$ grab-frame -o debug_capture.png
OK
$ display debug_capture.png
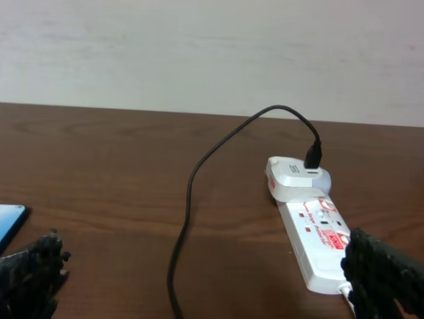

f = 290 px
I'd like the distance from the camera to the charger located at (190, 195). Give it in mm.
Estimated at 383 mm.
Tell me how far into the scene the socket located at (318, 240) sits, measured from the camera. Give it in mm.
299 mm.
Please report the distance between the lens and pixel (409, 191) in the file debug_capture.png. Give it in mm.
About 432 mm from the camera.
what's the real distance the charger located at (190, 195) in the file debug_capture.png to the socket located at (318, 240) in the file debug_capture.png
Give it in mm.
My estimate is 165 mm.
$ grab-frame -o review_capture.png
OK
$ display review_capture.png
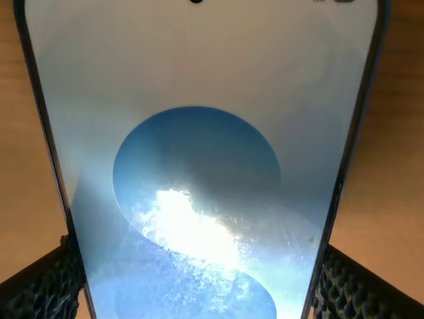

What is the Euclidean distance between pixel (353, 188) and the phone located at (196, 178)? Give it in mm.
Looks like 65 mm.
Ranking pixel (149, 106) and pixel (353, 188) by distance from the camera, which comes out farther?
Pixel (353, 188) is deeper.
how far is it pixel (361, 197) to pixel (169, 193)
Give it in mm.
Straight line: 74 mm.
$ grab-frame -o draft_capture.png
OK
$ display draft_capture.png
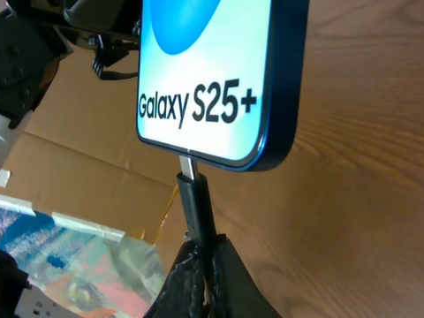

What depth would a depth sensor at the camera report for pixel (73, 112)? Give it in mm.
791 mm from the camera.
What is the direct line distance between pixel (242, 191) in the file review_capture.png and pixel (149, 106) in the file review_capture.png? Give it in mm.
That's roughly 32 mm.
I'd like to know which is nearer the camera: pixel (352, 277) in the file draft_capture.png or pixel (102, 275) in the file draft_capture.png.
Pixel (352, 277) in the file draft_capture.png.
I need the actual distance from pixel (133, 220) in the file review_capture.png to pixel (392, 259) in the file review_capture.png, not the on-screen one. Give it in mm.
About 109 mm, straight-line.
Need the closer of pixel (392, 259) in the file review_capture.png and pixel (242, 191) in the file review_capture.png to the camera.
Pixel (242, 191) in the file review_capture.png, it seems.
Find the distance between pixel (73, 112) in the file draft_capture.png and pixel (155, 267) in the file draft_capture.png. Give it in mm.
approx 594 mm
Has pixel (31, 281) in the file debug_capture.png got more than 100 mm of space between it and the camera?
Nope.
